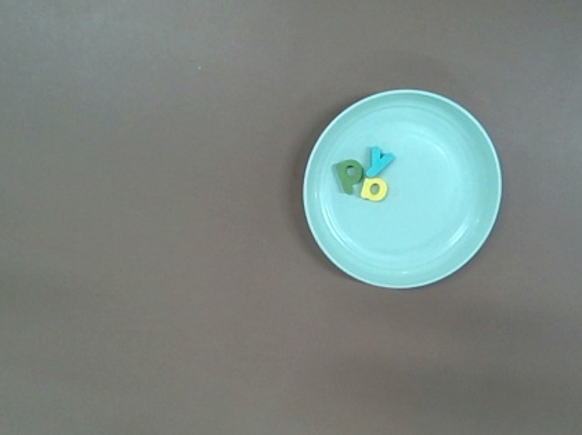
### Does the plate near 411,238 stretch wider than 15 cm?
Yes.

### What's the depth of the plate near 411,238 in this frame? Report lengths in centimetres.
56.6

